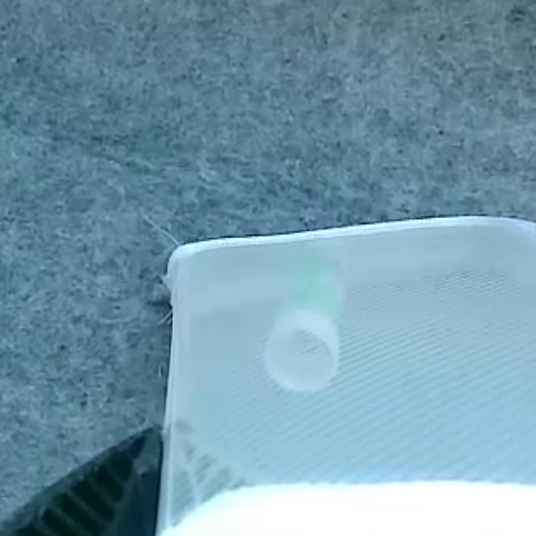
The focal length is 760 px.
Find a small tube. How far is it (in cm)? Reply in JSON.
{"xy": [304, 340], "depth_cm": 24.4}
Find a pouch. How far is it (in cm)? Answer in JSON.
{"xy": [456, 372], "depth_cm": 24.1}
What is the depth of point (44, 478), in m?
0.265
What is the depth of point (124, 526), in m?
0.109
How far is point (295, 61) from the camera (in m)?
0.268
